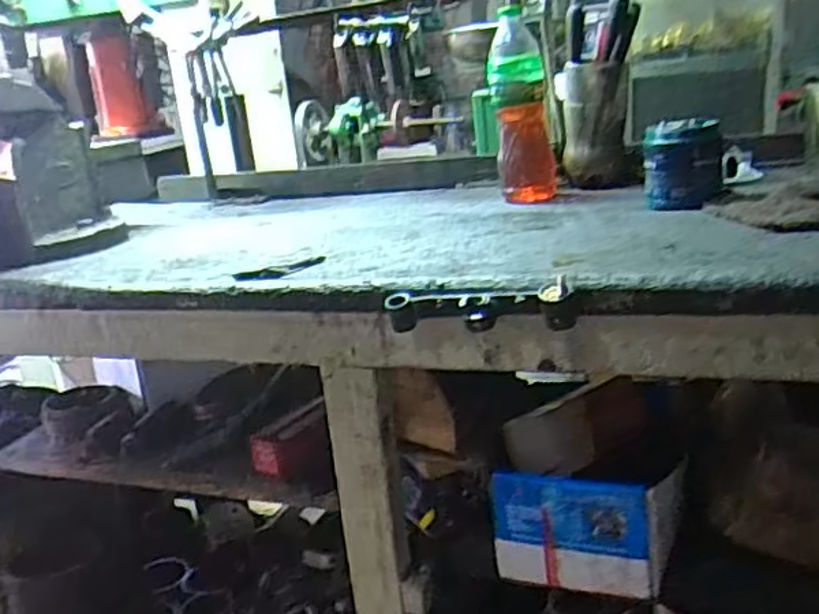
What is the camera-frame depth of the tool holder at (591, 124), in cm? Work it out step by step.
Edge pixels: (591, 61), (589, 188)
Actual size parallel to the image plane ≈ 19.2 cm
Size in pixels = sqrt((591 - 589)^2 + (188 - 61)^2) = 127 px
Focal length ≈ 800 px
Depth = focal length * actual size / size in pixels = 800 * 19.2 / 127 = 120.9 cm
